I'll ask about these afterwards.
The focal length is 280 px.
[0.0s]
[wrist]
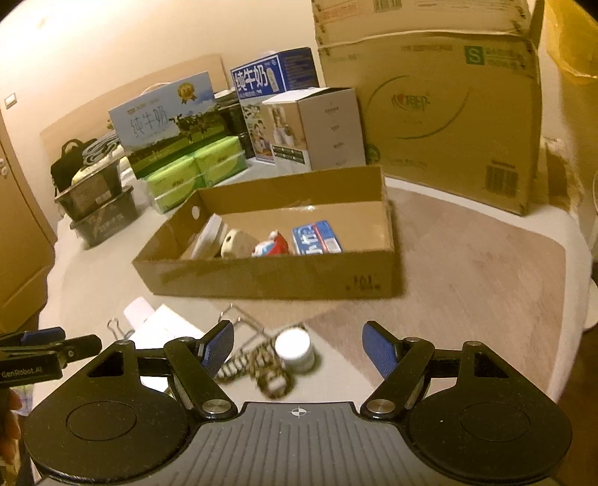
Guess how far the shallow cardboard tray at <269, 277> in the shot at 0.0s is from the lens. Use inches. Roughly 11.6 inches.
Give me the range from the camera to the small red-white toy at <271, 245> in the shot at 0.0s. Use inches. Roughly 12.9 inches.
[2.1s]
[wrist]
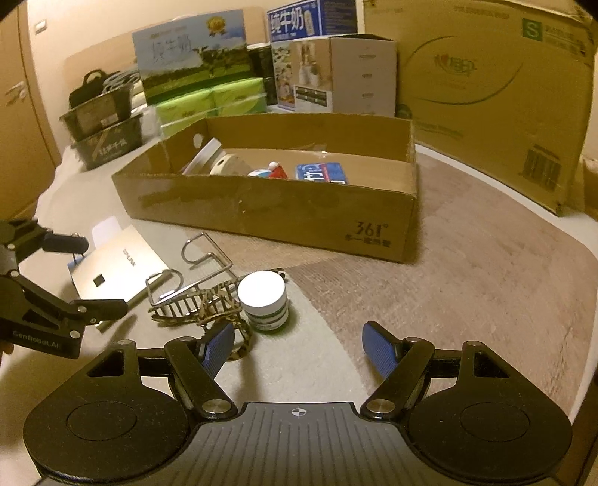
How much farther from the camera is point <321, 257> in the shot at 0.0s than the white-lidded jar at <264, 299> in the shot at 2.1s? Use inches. 3.7 inches.
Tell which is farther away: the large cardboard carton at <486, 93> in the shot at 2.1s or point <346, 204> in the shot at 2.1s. The large cardboard carton at <486, 93> in the shot at 2.1s.
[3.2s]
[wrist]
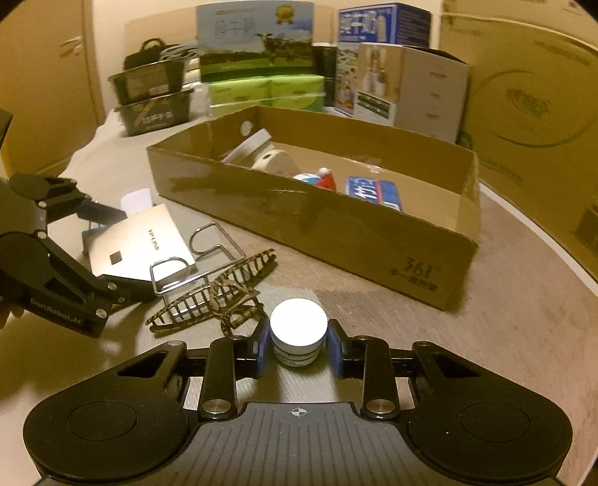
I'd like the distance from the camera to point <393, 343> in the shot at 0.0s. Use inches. Roughly 3.7 inches.
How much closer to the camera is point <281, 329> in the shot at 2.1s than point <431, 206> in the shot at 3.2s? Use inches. 4.1 inches.
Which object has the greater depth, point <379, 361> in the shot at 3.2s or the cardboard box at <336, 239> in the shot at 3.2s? The cardboard box at <336, 239> in the shot at 3.2s.
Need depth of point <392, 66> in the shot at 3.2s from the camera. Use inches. Roughly 11.8 inches.
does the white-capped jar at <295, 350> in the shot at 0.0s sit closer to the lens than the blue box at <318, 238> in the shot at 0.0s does Yep.
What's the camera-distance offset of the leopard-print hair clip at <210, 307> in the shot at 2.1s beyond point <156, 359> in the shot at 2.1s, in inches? Roughly 4.1 inches.
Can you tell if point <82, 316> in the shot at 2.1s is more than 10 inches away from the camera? Nope.
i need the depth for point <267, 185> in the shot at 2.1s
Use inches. Roughly 8.4 inches.
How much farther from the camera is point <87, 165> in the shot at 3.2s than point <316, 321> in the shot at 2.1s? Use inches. 9.1 inches.
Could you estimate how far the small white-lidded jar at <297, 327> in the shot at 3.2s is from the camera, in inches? Roughly 4.9 inches.
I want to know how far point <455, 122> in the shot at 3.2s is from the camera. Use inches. Roughly 13.9 inches.
